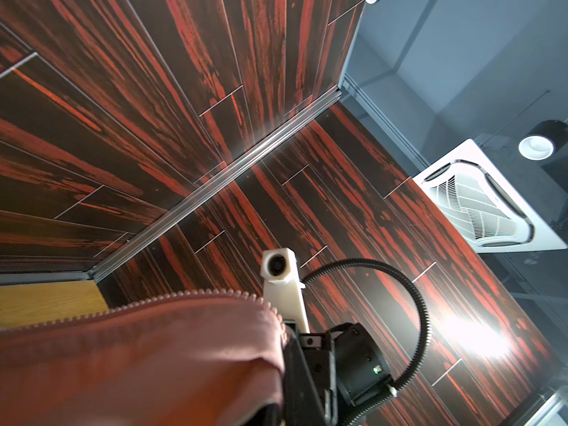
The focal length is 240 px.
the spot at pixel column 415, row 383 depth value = 649 mm
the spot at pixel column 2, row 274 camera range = 468 mm
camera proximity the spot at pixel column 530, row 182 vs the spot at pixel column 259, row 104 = the spot at pixel column 259, row 104
